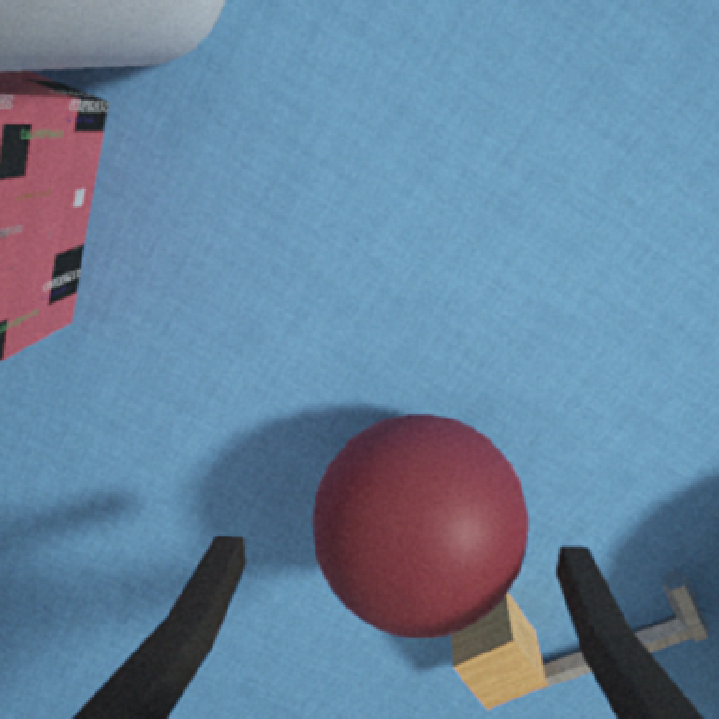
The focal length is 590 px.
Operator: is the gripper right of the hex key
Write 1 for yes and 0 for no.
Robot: 0
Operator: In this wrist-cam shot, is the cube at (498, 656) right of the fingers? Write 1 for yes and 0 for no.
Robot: 1
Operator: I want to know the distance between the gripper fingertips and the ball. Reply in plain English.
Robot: Distance is 2.3 centimetres.
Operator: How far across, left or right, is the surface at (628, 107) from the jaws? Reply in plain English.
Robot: That's 6.5 centimetres right.
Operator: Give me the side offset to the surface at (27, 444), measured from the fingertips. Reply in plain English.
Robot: Approximately 13.9 centimetres left.
